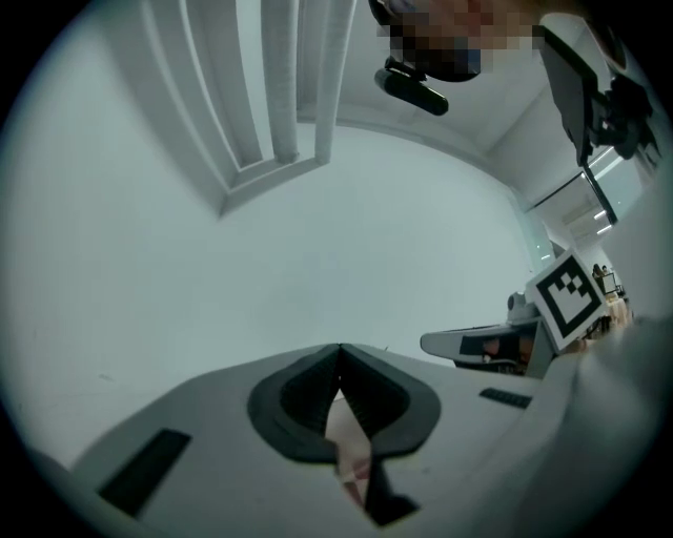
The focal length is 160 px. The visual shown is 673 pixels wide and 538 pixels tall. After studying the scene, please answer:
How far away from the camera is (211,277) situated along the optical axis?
1.733 feet

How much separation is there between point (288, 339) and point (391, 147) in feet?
4.220

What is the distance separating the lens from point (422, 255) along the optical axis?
687 mm

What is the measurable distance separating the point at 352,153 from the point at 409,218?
0.515 m

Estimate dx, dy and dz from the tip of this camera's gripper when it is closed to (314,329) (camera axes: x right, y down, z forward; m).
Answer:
(-0.086, 0.165, 0.425)

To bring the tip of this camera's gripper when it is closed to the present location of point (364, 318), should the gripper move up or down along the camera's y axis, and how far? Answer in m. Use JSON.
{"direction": "down", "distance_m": 0.138}

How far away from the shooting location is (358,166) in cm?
79.5

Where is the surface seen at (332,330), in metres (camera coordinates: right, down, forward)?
(-0.016, 0.224, 0.542)

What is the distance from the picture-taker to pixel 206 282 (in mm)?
520

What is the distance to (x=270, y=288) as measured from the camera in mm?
552

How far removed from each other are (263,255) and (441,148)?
5.474 ft

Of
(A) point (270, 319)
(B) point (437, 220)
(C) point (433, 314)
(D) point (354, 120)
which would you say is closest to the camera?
(A) point (270, 319)

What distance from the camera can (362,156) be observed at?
2.726 feet

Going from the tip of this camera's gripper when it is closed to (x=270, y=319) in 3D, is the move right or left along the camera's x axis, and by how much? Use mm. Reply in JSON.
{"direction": "left", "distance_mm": 243}

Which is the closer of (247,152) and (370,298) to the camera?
(370,298)

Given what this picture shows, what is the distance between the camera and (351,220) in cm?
68.3

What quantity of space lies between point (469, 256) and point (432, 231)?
0.282 m

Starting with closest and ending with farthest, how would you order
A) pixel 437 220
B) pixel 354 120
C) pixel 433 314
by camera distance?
pixel 433 314 → pixel 437 220 → pixel 354 120

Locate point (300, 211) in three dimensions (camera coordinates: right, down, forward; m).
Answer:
(-0.161, -0.244, 0.659)

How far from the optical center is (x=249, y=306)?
524mm

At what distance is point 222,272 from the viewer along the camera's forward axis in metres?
0.540

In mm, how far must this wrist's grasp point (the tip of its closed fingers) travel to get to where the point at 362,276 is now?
514

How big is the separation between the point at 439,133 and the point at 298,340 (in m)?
2.152

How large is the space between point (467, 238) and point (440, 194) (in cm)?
31.5

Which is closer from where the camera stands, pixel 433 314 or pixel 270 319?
pixel 270 319

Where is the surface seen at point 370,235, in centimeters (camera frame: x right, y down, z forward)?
(14.6, -13.9, 67.4)

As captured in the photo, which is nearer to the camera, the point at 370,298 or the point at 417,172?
the point at 370,298
